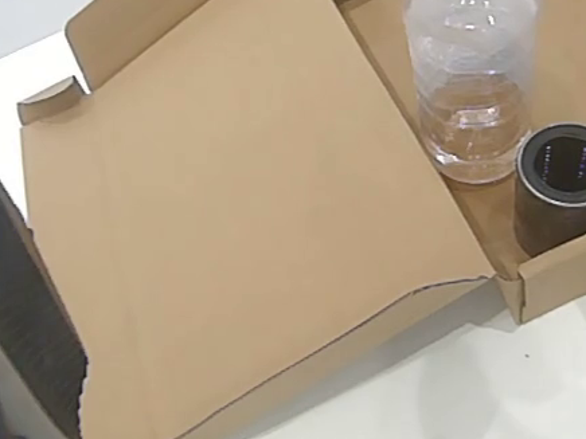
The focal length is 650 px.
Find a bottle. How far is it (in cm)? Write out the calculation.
Location: (471, 15)
Endpoints: (407, 29), (534, 40)
Span in the image = √((534 − 407)² + (40 − 29)²) = 127 px
Real span ≈ 6.1 cm
Distance = focal length × real span ÷ span in the image = 650 × 6.1 ÷ 127 = 31.2 cm
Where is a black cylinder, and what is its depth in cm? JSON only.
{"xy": [566, 168], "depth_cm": 33.8}
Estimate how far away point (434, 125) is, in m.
0.368
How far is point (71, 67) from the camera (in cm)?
55.6
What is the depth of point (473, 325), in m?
0.354
